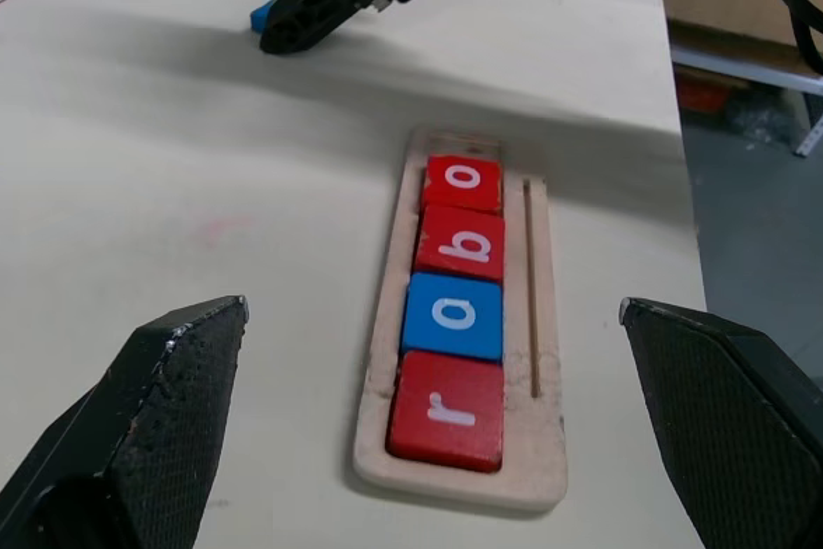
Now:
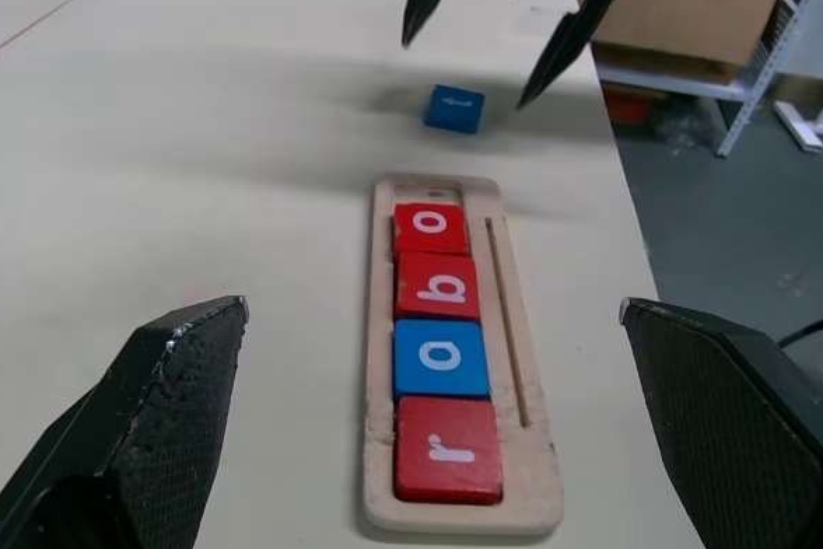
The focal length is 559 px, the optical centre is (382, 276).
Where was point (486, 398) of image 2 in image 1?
[497, 363]
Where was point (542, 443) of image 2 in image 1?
[551, 416]
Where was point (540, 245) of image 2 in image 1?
[580, 213]
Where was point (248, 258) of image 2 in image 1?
[270, 197]
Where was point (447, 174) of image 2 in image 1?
[489, 131]
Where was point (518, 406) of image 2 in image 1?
[531, 375]
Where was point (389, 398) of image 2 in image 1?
[395, 351]
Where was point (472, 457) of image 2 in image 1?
[473, 421]
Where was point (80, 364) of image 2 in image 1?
[89, 285]
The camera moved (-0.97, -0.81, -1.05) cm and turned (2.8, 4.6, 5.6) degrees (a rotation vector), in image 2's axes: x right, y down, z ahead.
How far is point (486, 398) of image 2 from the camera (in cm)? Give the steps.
In image 1: (497, 363)
Lens distortion: small
Corrected for the turn = (497, 363) rotated by (-2.8, -4.6, -5.6) degrees = (461, 380)
Parallax in x = 461 − 486 = -25 px
Pixels from centre = 461 − 382 = 79 px
Depth = (focal length × move right − pixels from centre × move ahead) ÷ parallax = (559 × (-0.97) − 79 × (-1.05)) ÷ (-25) = (-542.23 − (-82.95)) ÷ (-25) = -459.28 ÷ (-25) = 18.4 cm
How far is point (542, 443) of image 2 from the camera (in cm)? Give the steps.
In image 1: (551, 416)
Lens distortion: small
Corrected for the turn = (551, 416) rotated by (-2.8, -4.6, -5.6) degrees = (519, 427)
Parallax in x = 519 − 542 = -23 px
Pixels from centre = 519 − 382 = 137 px
Depth = (focal length × move right − pixels from centre × move ahead) ÷ parallax = (559 × (-0.97) − 137 × (-1.05)) ÷ (-23) = (-542.23 − (-143.85)) ÷ (-23) = -398.38 ÷ (-23) = 17.3 cm
